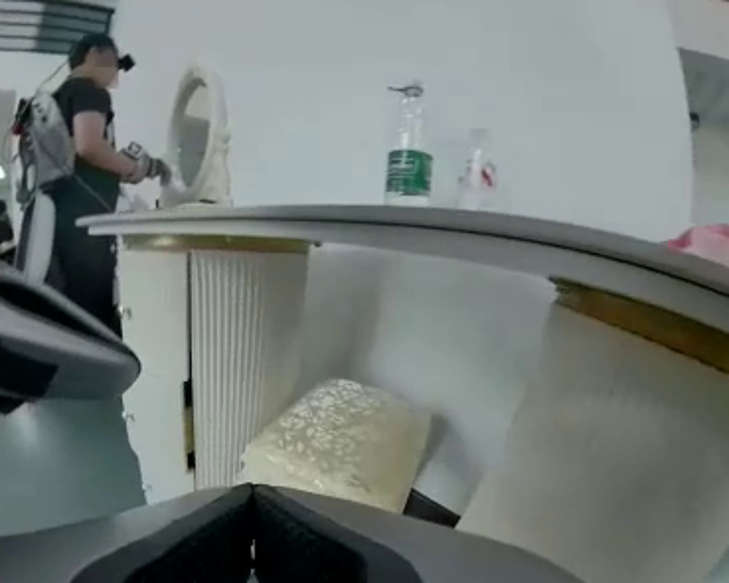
Give the depth of the spot at pixel (441, 273) relative to the camera. (Unit: millimeters)
735 mm
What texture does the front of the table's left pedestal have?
Vertical ridges
Which has the larger distance to the camera, the stool seen at (340, 439) or the spot at pixel (212, 117)?
the spot at pixel (212, 117)
I'd like to know the distance between the stool seen at (340, 439) and the spot at pixel (362, 473). (Unit: millimeters)
75 mm
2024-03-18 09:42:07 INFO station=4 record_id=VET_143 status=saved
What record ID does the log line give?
The record ID is VET_143.
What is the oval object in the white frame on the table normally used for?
Looking at your reflection
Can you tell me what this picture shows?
A white dressing table holds a mirror and clear bottles, with a patterned cream seat beneath it and a person in dark clothes standing at the left.
